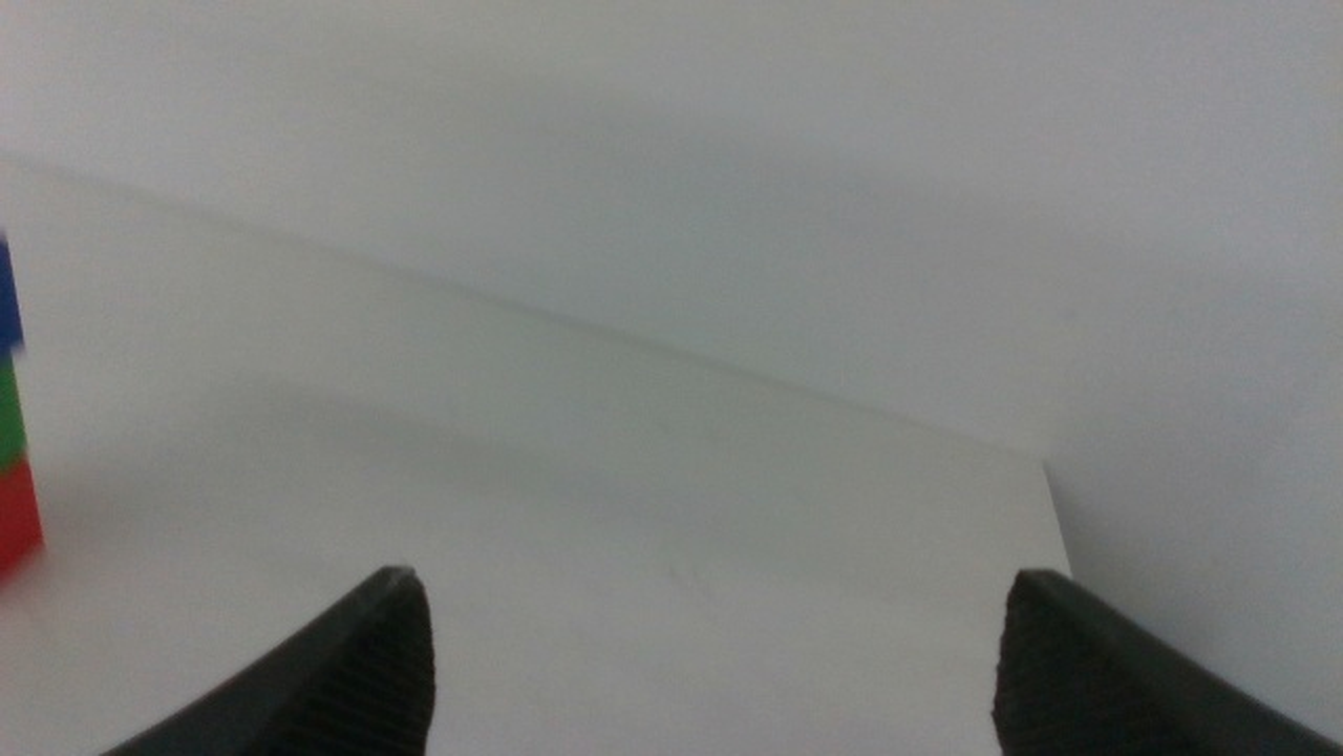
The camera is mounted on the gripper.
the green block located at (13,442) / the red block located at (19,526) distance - 3.9 centimetres
